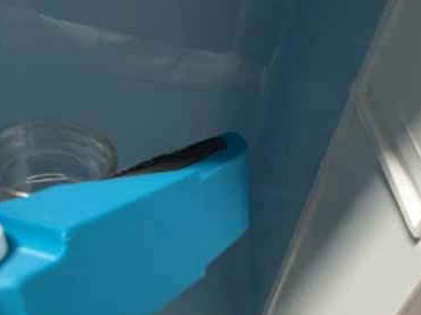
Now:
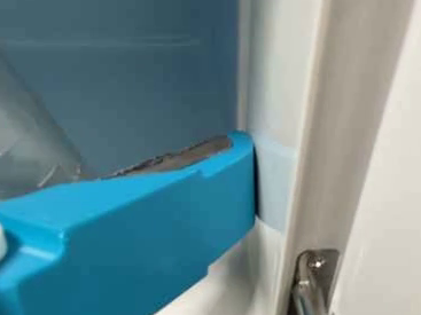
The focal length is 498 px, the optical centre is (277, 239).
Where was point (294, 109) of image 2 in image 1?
out of view
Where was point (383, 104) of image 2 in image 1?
out of view
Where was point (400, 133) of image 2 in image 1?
out of view
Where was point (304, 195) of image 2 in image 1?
out of view
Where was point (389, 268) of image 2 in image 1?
out of view
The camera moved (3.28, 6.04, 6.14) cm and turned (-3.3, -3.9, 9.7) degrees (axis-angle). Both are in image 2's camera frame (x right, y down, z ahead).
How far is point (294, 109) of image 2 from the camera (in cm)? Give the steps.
In image 1: out of view, so can't triangulate
Depth ≈ 11.2 cm
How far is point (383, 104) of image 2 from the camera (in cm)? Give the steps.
In image 1: out of view, so can't triangulate
Depth ≈ 9.8 cm
